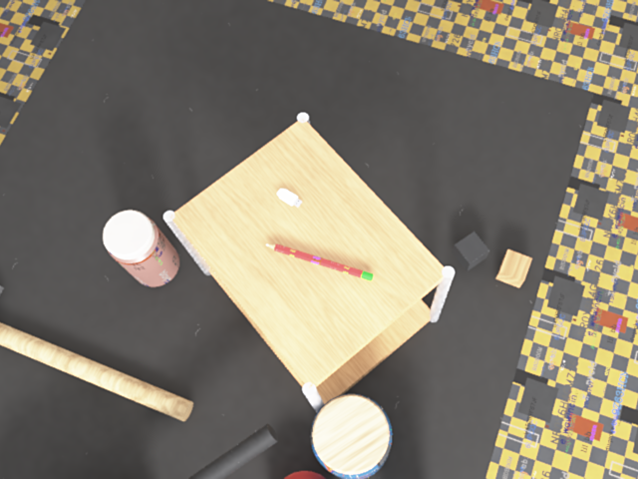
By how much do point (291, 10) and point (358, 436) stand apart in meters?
0.67

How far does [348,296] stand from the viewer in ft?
2.35

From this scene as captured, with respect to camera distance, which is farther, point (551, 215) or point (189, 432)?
point (551, 215)

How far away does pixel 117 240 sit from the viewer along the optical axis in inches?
32.78

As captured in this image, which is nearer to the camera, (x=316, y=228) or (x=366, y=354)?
(x=316, y=228)

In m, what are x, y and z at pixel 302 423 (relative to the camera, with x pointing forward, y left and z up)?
(0.864, 0.020, -0.227)

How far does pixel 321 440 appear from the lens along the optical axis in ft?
2.42

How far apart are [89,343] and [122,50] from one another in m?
0.45

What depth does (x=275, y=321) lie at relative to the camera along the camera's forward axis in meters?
0.71

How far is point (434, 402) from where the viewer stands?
861mm

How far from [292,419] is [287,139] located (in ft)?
1.13

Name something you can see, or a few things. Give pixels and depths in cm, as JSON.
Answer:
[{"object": "hammer", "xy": [52, 355], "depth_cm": 89.2}, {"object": "jar", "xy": [351, 436], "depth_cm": 73.5}, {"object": "pencil", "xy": [321, 261], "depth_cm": 72.4}, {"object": "block", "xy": [513, 268], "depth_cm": 87.9}]

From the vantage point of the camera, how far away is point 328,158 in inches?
30.46

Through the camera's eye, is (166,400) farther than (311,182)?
Yes

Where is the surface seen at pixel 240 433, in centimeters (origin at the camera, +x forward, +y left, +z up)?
(86.6, 9.6, -23.9)

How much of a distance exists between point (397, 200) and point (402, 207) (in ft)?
0.04

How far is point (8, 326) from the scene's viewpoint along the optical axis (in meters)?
0.92

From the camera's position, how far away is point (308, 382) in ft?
2.26
